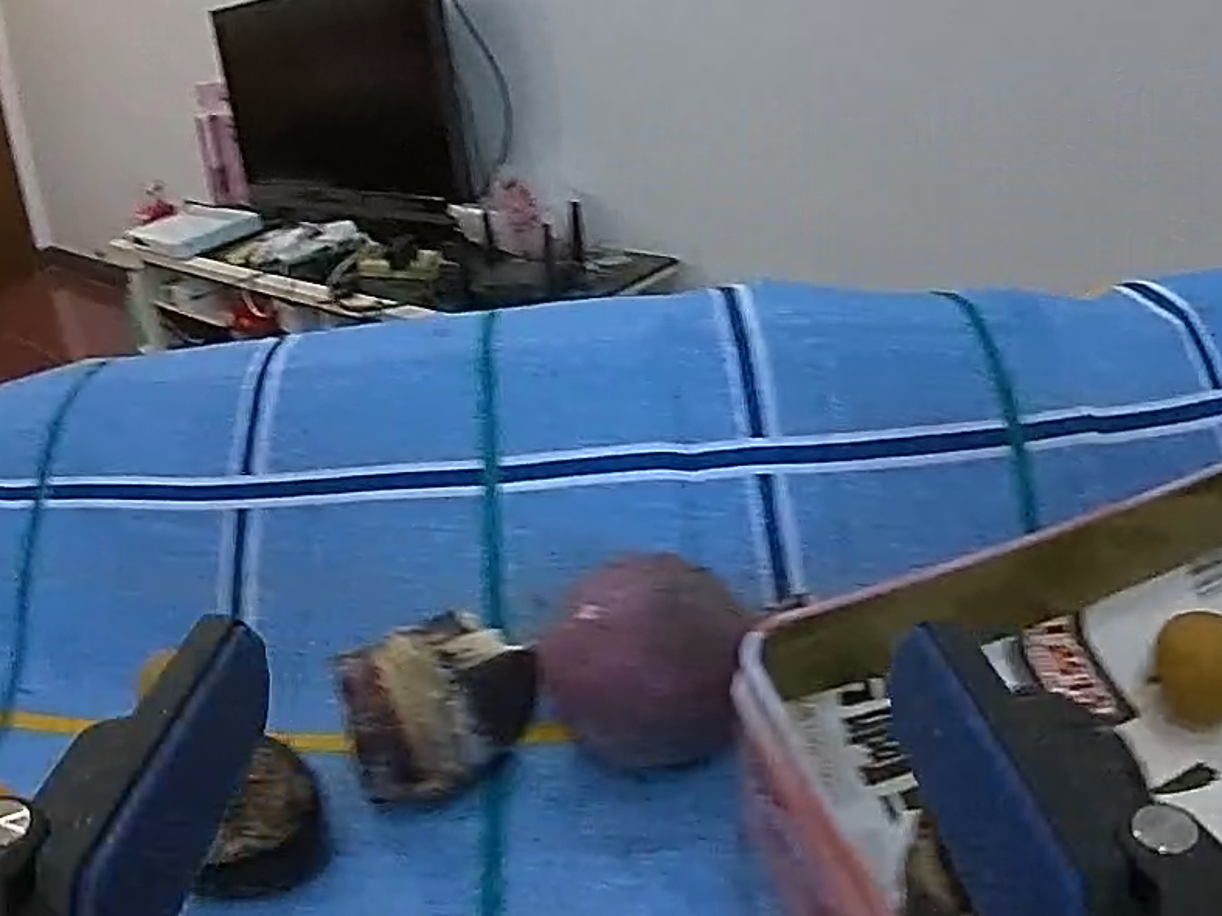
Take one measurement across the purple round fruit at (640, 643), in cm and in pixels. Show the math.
Physical span ≈ 4.8 cm
Edges: (622, 767), (654, 555)
Span in pixels = √((654 - 622)² + (767 - 555)²) = 214 px
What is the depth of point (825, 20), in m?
1.24
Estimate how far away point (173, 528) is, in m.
0.27
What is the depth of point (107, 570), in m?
0.27
